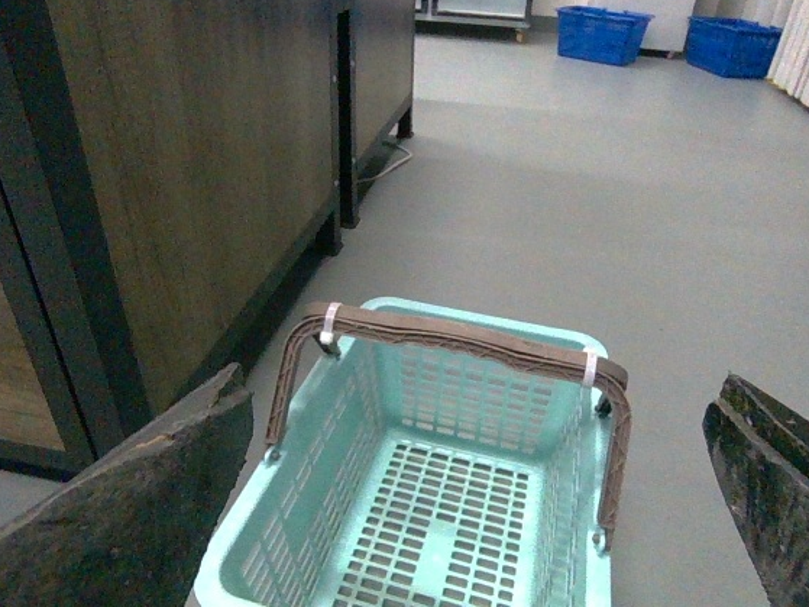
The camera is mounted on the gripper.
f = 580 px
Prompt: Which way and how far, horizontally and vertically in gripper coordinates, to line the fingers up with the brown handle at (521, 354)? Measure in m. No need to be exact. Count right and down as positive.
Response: 0.06, 0.20

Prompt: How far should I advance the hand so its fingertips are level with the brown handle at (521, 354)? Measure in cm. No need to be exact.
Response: 26

